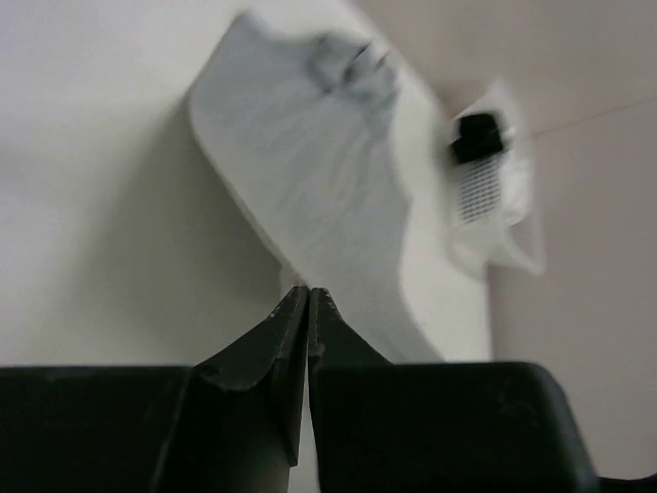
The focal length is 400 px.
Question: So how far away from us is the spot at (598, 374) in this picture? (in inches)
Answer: 29 in

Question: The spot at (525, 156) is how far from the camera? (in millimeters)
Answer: 915 mm

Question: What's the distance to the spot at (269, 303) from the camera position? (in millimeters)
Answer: 399 mm

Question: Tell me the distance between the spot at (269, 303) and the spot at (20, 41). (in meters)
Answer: 0.28 m

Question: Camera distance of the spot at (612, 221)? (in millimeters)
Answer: 785 mm

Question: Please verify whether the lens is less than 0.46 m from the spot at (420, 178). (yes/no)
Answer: no

